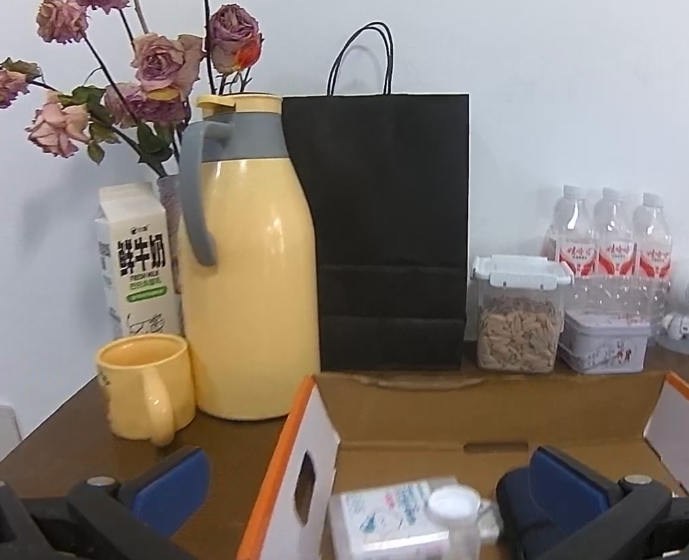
Check: the table at (37,456) nearer than 0.2 metres to camera? Yes or no? No.
Distance of the mug at (147,386) from camera < 0.61 metres? Yes or no? Yes.
Which has more distance from the camera: the open cardboard box at (492,412) or the black bag at (384,227)? The black bag.
How far is the yellow jug at (246,281) from me, looking through this camera? (in m) Approx. 0.452 metres.
What's the 3D distance the yellow jug at (246,281) to the black bag at (384,227)? (in m) Approx. 0.196 metres.
